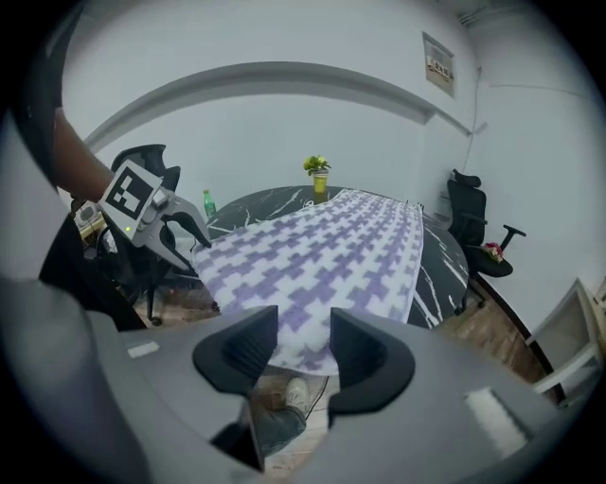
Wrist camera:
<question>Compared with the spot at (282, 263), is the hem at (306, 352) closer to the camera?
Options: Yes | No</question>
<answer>Yes</answer>
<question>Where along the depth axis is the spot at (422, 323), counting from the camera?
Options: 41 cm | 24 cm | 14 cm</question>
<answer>14 cm</answer>
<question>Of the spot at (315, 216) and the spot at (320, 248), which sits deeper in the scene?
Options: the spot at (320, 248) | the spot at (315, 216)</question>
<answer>the spot at (315, 216)</answer>
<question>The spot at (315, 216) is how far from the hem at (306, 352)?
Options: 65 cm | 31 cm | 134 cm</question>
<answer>31 cm</answer>
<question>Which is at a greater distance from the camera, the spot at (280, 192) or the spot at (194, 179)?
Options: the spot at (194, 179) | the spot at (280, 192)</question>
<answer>the spot at (194, 179)</answer>
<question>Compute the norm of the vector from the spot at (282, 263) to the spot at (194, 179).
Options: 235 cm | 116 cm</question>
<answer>116 cm</answer>
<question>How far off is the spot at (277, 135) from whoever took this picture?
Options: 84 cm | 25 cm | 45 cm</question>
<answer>84 cm</answer>
